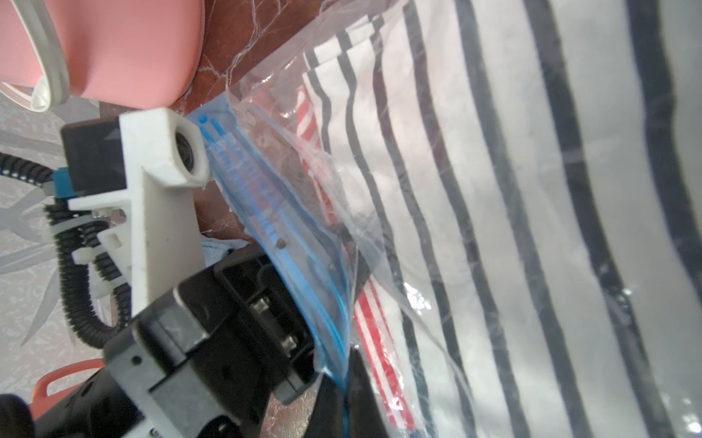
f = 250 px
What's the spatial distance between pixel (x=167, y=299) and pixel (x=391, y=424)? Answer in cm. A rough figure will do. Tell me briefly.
Just about 15 centimetres.
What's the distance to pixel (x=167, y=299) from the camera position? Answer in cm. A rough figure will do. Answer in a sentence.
I'd say 8 centimetres.
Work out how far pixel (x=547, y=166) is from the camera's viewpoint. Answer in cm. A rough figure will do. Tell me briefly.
Approximately 9 centimetres.
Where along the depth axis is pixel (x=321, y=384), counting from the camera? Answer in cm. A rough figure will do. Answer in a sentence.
I'd estimate 8 centimetres.
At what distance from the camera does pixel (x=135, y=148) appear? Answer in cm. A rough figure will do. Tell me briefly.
Somewhere near 11 centimetres.
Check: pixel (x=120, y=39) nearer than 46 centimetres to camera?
Yes
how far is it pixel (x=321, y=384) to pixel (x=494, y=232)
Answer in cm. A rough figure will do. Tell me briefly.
About 8 centimetres, straight-line.
